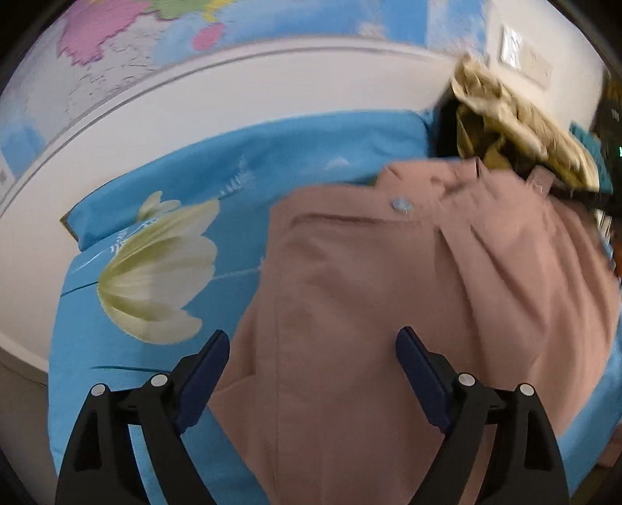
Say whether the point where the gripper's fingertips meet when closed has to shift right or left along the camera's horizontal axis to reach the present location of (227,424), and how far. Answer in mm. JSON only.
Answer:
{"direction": "left", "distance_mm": 50}

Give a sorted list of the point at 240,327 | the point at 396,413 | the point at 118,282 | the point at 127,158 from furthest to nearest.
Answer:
the point at 127,158 > the point at 118,282 > the point at 240,327 > the point at 396,413

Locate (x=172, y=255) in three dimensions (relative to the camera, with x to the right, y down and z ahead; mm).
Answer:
(-127, -11, 195)

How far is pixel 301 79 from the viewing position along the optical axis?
0.215 meters

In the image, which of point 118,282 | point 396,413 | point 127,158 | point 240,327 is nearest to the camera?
point 396,413

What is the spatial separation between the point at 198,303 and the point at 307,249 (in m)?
0.095

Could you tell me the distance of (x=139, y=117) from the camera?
181mm

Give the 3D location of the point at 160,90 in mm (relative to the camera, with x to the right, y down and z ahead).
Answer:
(-164, -194, 169)

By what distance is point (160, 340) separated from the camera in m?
0.150

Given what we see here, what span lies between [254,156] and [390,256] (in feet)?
0.695

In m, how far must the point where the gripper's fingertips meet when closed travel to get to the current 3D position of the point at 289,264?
0.040

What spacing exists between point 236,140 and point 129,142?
0.461 feet

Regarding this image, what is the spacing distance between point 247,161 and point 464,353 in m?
0.286

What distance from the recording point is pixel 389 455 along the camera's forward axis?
0.085 m

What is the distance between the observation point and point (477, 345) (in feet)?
0.340

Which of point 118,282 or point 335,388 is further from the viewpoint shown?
point 118,282

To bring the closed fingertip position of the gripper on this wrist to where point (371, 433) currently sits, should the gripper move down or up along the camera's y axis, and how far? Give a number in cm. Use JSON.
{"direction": "down", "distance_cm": 4.6}

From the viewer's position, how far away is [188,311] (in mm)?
163

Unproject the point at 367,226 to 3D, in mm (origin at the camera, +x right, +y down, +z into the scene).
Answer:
(37, -26, 151)

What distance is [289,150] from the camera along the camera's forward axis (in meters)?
0.267

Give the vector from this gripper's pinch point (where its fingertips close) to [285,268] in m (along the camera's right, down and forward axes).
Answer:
(-0.015, -0.034, 0.012)

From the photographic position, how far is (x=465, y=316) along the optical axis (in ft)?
0.375

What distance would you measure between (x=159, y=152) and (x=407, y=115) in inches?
13.17

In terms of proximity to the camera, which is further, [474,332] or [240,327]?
[240,327]

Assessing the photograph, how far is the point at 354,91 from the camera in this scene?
0.790ft

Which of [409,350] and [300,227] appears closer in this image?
[409,350]

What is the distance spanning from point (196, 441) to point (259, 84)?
334mm
